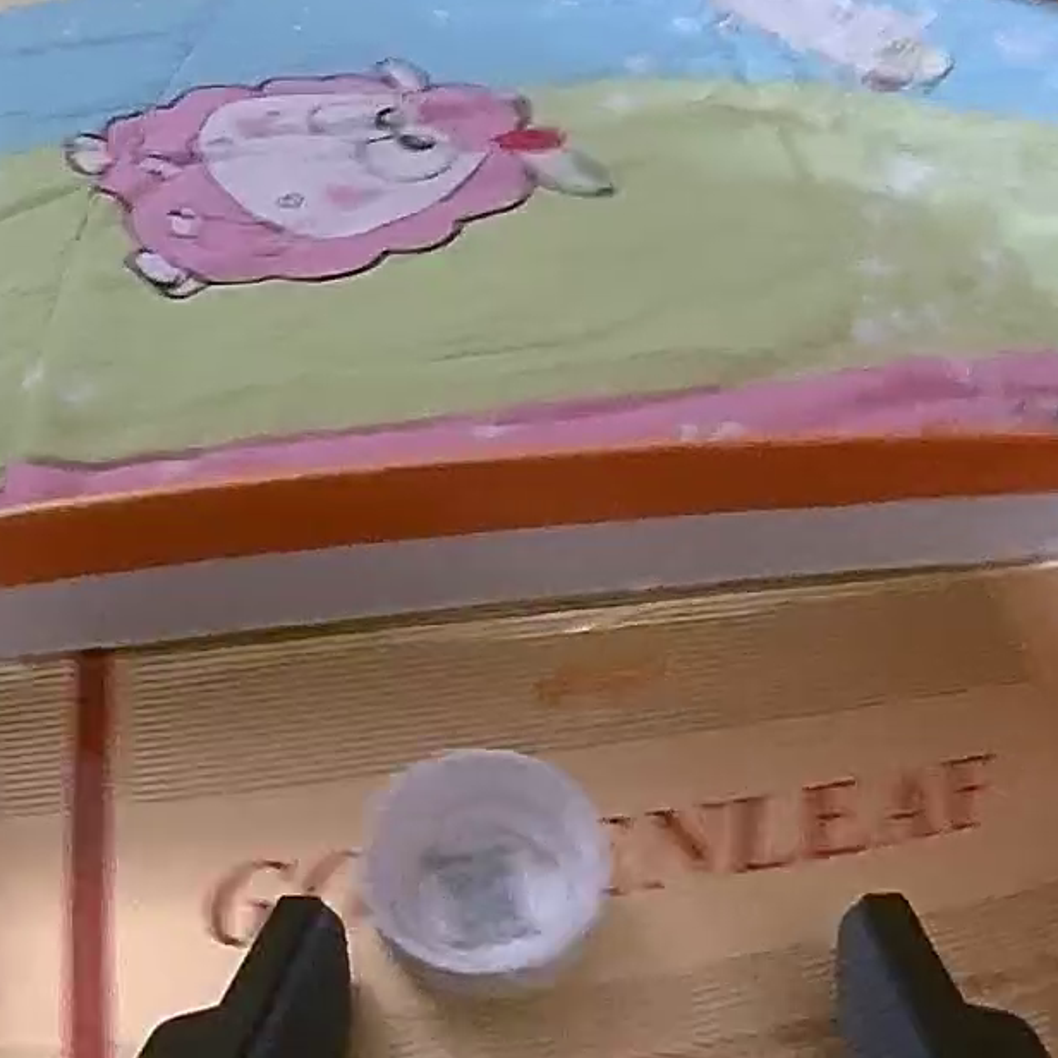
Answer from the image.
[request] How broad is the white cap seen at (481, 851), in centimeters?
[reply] approximately 3.0 centimetres
